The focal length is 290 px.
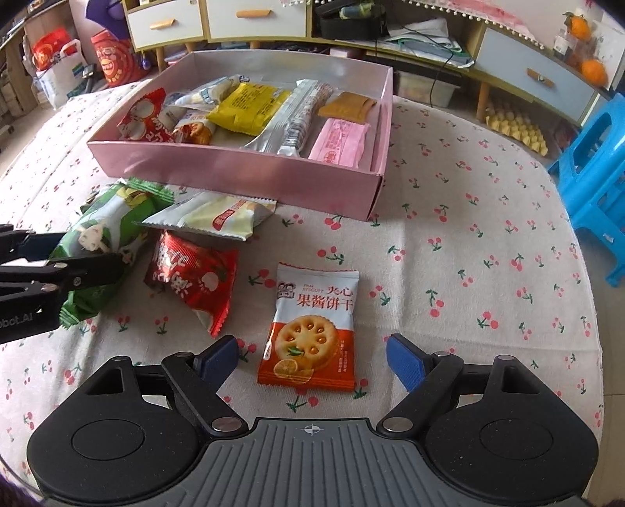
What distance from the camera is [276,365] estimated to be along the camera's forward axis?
14.4 cm

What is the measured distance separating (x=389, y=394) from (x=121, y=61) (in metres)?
1.595

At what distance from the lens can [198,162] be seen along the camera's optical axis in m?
0.185

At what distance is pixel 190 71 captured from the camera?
28.0 cm

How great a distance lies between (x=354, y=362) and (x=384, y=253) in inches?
2.97

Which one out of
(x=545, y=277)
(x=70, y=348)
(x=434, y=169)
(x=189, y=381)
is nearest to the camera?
(x=189, y=381)

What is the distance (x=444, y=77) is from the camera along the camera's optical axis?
72.9 centimetres

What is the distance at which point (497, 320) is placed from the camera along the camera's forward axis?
0.168 m

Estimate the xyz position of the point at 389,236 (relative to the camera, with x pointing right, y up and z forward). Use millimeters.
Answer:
(53, 22, 196)

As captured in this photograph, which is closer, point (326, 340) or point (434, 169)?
point (326, 340)

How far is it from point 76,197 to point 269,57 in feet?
0.848

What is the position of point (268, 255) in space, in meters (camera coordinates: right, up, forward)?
(-0.029, 0.009, 0.186)

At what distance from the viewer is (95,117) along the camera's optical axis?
11.16 inches

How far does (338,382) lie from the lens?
0.469 ft

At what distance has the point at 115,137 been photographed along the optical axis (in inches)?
8.18

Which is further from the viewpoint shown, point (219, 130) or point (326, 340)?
point (219, 130)

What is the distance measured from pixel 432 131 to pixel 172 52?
1200 millimetres

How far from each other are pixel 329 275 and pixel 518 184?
0.752ft

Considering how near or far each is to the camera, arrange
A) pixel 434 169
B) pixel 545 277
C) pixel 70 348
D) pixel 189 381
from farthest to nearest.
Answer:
pixel 434 169, pixel 545 277, pixel 70 348, pixel 189 381

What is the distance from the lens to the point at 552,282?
0.596 feet

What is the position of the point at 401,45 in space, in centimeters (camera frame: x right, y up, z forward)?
(26.9, 68.9, 67.0)

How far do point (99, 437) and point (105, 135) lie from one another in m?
0.265

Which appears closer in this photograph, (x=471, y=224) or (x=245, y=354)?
(x=245, y=354)
